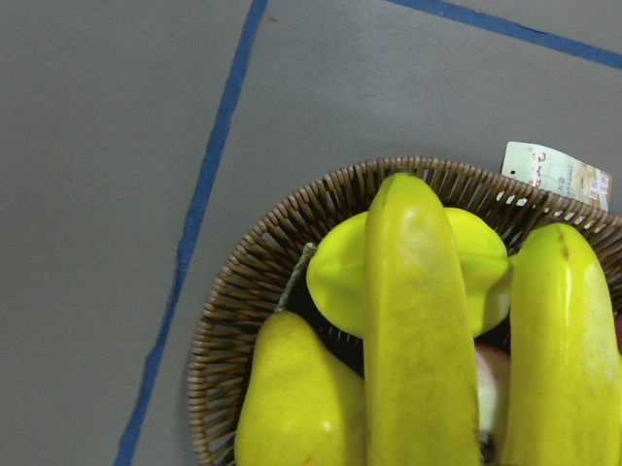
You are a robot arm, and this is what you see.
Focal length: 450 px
**Question:** Is the distance from the camera to pixel x=10, y=200 greater than the distance to pixel x=413, y=328? Return JSON.
**Answer:** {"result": true}

**Question:** So is pixel x=555, y=210 further from the camera than 10 cm, would you say? Return JSON.
**Answer:** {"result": true}

**Question:** Check which of pixel x=551, y=396 and pixel x=555, y=218 is farther from the camera. Return JSON.
**Answer:** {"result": "pixel x=555, y=218"}

**Question:** Quick one: how much further out is pixel x=97, y=155 than pixel x=439, y=392? Give it in centimetres. Return JSON.
**Answer:** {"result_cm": 11.0}

